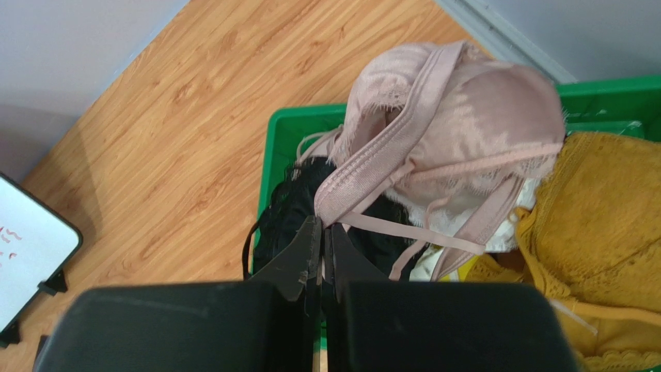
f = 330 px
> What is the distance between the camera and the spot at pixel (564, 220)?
22.9 centimetres.
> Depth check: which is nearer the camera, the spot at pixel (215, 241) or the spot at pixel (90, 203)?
The spot at pixel (215, 241).
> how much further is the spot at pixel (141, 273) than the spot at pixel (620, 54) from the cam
22.5 centimetres.
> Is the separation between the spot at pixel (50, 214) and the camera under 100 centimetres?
Yes.
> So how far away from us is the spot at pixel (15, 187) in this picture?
50.9 centimetres.
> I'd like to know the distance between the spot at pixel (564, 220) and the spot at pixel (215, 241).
40.1 centimetres.
